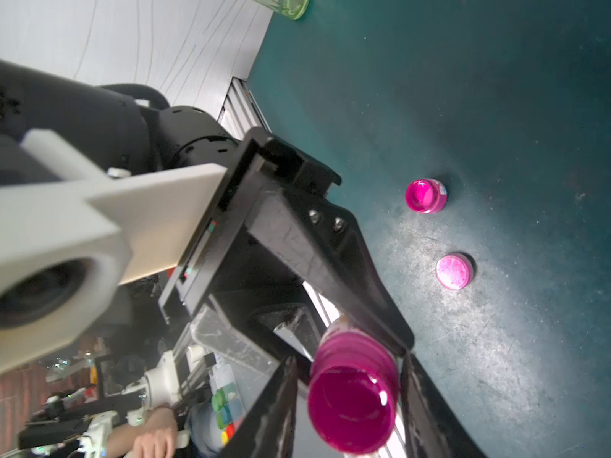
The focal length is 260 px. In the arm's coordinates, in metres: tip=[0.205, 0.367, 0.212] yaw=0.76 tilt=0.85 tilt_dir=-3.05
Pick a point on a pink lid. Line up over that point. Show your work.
Pink lid: pixel (455, 271)
Where the gripper would land: (344, 370)
Error right in the image ~ -0.026 m (measured parallel to the ground, though from here the point appears right of the landing spot)
Error up in the image ~ 0.011 m
Image right, in the arm's axes = (cos(yaw), sin(yaw)) = (cos(0.76), sin(0.76)) = (0.725, 0.689)
Image up, in the arm's axes = (-sin(yaw), cos(yaw)) = (-0.689, 0.725)
Move = error right * image right + error up * image up = -0.026 * (0.725, 0.689) + 0.011 * (-0.689, 0.725) = (-0.026, -0.010) m
Goal = tip + move = (0.205, 0.367) + (-0.026, -0.010) = (0.179, 0.357) m
Length of the move = sqrt((-0.026)**2 + (-0.010)**2) = 0.028 m
Lined up already (within 0.02 m)? 0.028 >= 0.02, so no
